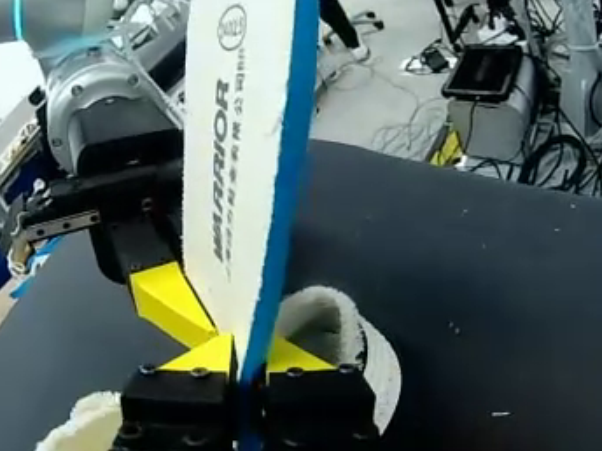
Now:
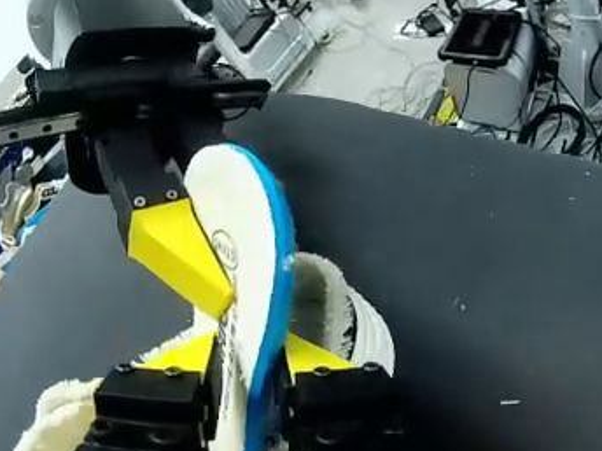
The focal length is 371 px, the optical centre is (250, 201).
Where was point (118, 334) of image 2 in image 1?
[136, 361]
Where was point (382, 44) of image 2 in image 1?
[387, 81]
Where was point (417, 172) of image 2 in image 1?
[418, 211]
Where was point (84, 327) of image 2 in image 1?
[102, 354]
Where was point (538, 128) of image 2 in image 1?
[540, 160]
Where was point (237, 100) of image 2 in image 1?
moved
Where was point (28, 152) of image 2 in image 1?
[40, 183]
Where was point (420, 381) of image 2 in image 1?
[421, 398]
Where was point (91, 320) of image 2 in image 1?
[109, 348]
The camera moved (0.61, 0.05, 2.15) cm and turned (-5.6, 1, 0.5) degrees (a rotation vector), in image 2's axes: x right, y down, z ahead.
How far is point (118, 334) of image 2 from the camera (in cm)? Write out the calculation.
Match in image 1: (136, 361)
Lens distortion: too large to triangulate
Depth ≈ 27.3 cm
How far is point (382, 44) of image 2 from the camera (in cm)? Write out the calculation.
Match in image 1: (387, 81)
Lens distortion: too large to triangulate
Depth ≈ 163.7 cm
